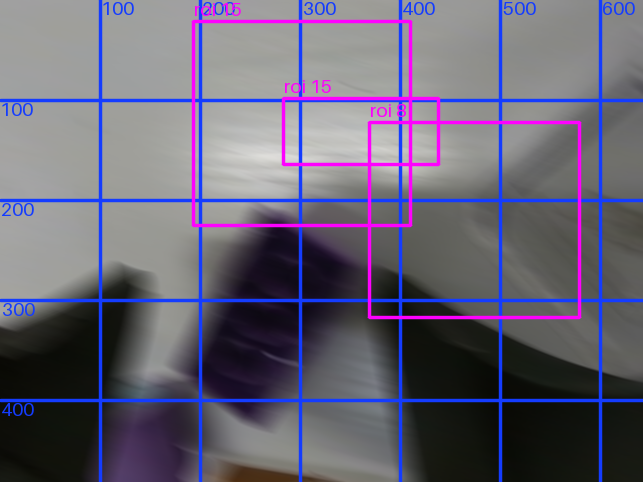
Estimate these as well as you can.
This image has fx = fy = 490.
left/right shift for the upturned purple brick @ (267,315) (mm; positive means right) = 3
